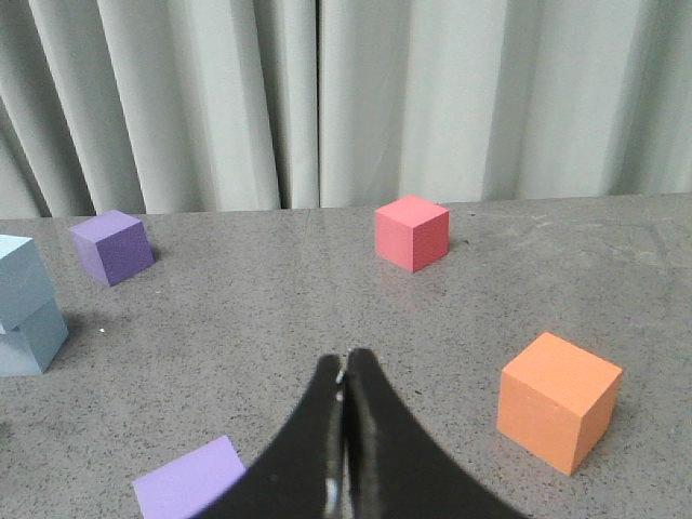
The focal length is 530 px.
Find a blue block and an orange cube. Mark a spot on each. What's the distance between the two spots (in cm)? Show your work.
Blue block: at (27, 289), depth ~ 47.4 cm
Orange cube: at (558, 389), depth ~ 36.4 cm
Difference in the image plane ~ 42.8 cm
Depth difference = 47.4 - 36.4 = 11.0 cm
Distance = sqrt(difference in the image plane**2 + depth difference**2) = sqrt(42.8**2 + 11.0**2) = 44.2 cm
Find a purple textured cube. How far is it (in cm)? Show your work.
Position in the image: (114, 249)
Edge pixels: (80, 260), (145, 234)
Apparent span = sqrt((145 - 80)**2 + (260 - 234)**2) = 70 px
True span ~ 8.1 cm
Distance from the camera = focal length * true span / apparent span = 530 * 8.1 / 70 = 61.3 cm
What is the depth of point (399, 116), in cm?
74.6
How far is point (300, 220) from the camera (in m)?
0.73
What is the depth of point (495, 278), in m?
0.59
